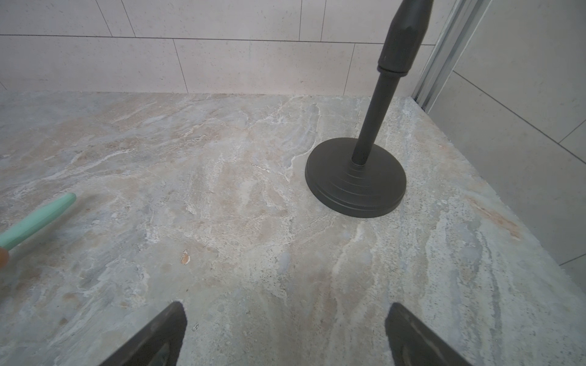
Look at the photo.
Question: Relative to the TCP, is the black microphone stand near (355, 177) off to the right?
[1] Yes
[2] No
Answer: [1] Yes

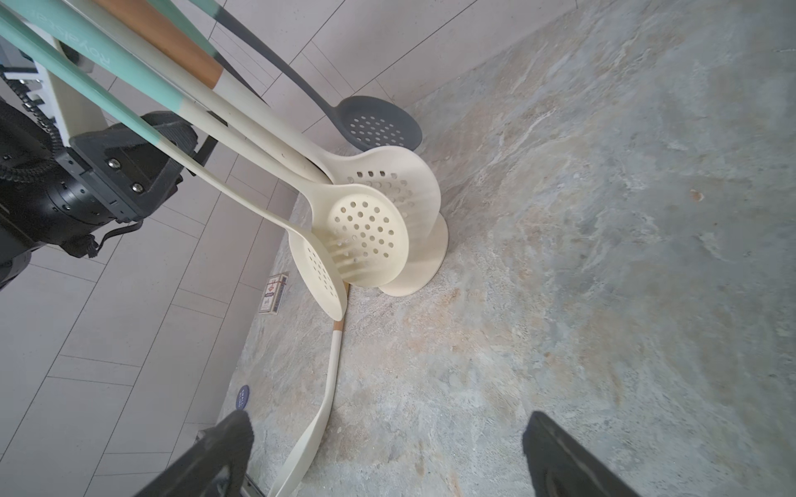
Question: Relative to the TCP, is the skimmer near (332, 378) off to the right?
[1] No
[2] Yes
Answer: [1] No

